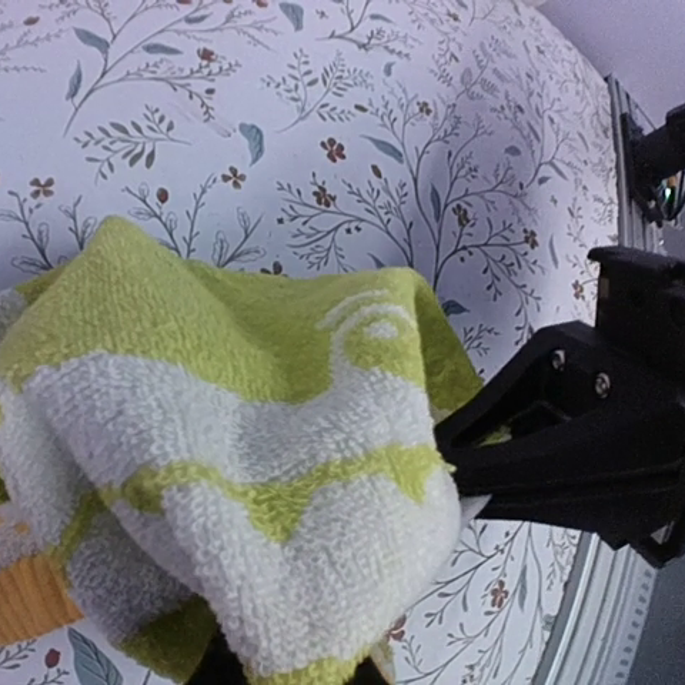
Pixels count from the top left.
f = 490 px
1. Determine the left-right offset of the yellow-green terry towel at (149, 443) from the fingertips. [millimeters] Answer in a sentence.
The arm's lateral step to align the jaws with the yellow-green terry towel at (149, 443) is 20 millimeters left.
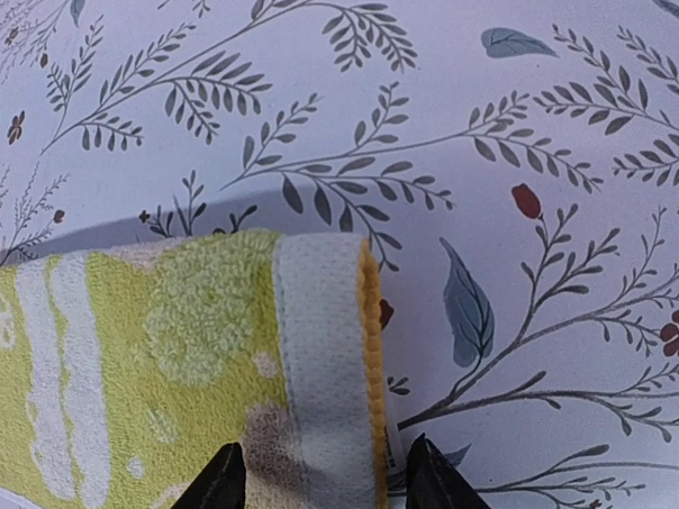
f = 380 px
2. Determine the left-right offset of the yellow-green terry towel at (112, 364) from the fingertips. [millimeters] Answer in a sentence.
The arm's lateral step to align the jaws with the yellow-green terry towel at (112, 364) is 67 millimeters left.
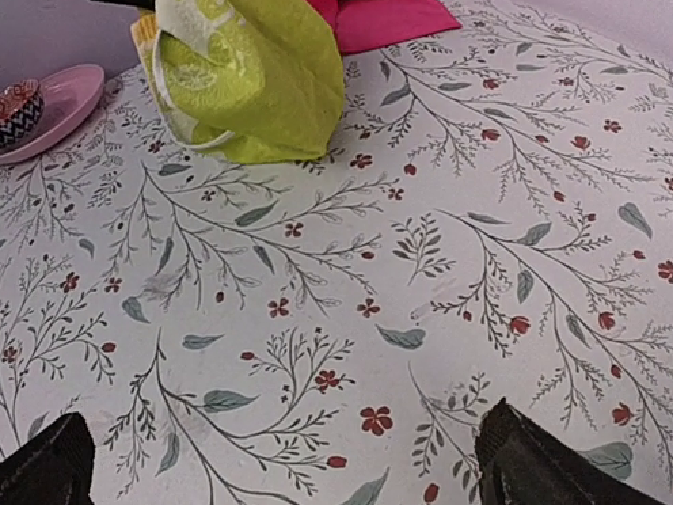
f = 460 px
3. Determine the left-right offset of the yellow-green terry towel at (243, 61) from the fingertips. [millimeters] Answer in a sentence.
The arm's lateral step to align the jaws with the yellow-green terry towel at (243, 61) is 23 millimeters left.
